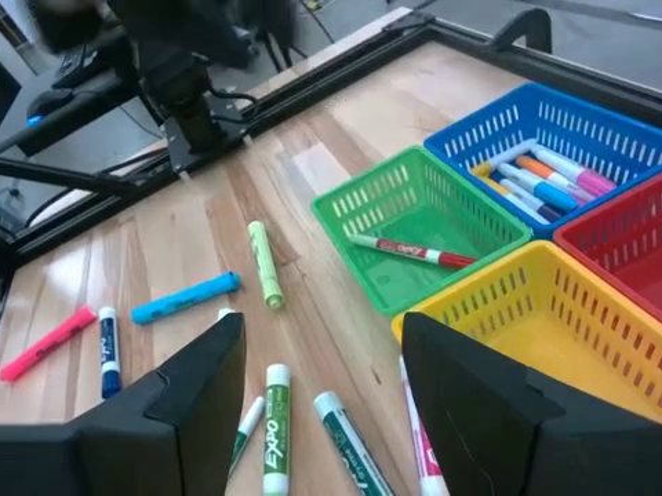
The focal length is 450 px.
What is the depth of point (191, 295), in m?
0.451
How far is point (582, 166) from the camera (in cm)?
35.9
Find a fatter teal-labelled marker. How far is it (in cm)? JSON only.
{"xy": [360, 466], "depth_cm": 27.4}
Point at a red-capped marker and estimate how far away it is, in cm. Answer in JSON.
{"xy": [415, 252], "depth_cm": 37.5}
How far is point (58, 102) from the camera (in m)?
1.007
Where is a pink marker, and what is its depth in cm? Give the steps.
Position in the image: (82, 318)
Opposite edges: (2, 378), (91, 311)
Size in the image = sqrt((91 - 2)**2 + (378 - 311)**2) = 111 px
Real size ~ 11.9 cm
Distance = focal length * real size / size in the image = 450 * 11.9 / 111 = 48.2 cm
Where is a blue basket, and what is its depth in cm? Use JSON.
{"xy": [615, 145], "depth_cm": 33.4}
